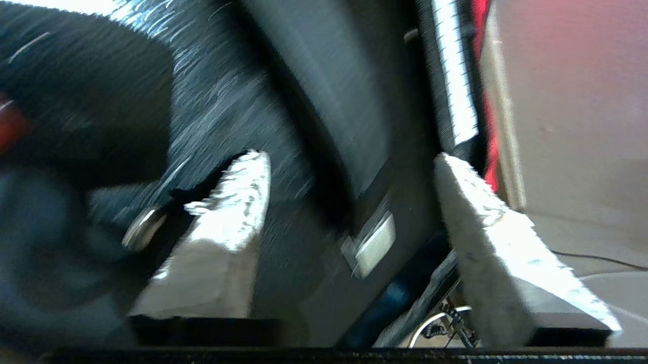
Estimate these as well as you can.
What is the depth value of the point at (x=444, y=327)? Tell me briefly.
About 59.9 centimeters.
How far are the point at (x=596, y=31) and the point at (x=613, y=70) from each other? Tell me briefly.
Just about 4.1 centimeters.
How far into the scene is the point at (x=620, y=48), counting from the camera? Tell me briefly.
28.1 centimeters from the camera.
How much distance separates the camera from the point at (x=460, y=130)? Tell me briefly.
It's about 20.6 centimeters away.
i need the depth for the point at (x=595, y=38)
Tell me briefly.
28.8 centimeters or so.
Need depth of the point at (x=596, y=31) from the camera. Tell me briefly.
I'd say 28.4 centimeters.
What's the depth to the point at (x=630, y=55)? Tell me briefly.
Its depth is about 28.0 centimeters.
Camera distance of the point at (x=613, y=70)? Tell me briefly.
Close to 29.6 centimeters.
